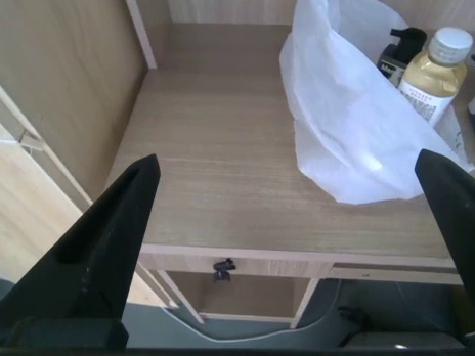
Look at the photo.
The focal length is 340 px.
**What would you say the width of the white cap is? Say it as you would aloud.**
thirty-nine millimetres

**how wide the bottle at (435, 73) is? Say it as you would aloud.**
fifty-eight millimetres

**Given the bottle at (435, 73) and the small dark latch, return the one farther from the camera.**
the small dark latch

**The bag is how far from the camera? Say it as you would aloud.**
four hundred six millimetres

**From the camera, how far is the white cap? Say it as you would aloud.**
three hundred fifty-six millimetres

